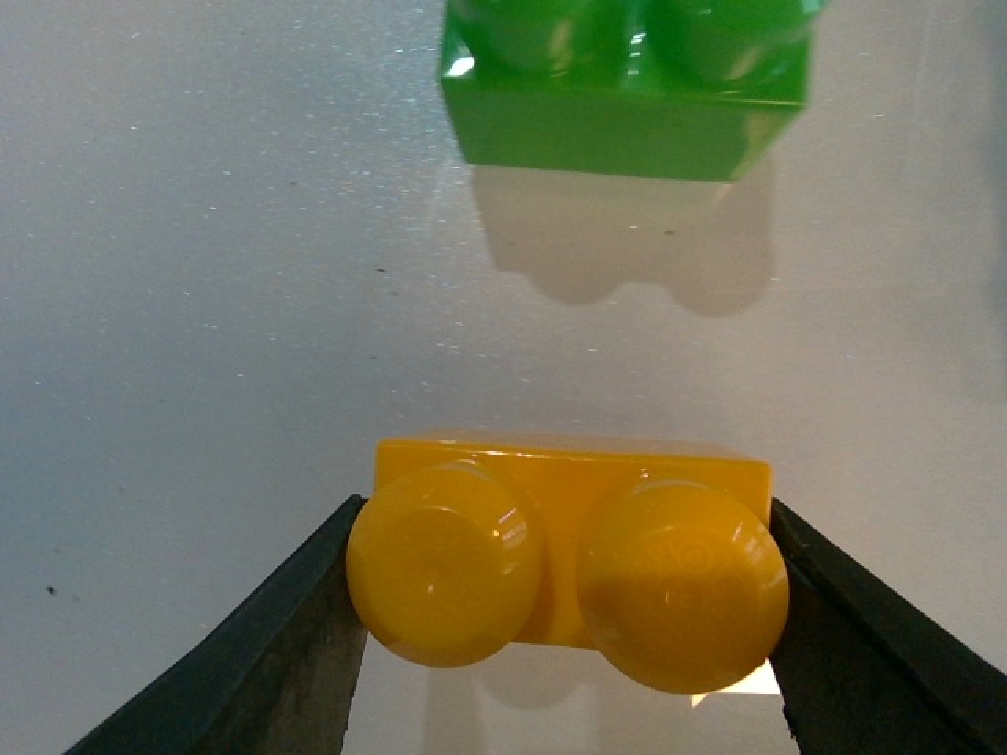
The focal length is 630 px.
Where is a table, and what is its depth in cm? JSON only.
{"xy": [189, 236], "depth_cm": 15.1}
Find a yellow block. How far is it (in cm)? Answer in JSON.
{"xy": [571, 471], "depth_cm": 9.2}
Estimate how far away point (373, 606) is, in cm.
8.1
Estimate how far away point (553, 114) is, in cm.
11.4
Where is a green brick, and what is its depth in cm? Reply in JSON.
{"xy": [630, 118], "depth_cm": 11.2}
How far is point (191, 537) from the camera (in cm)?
14.8
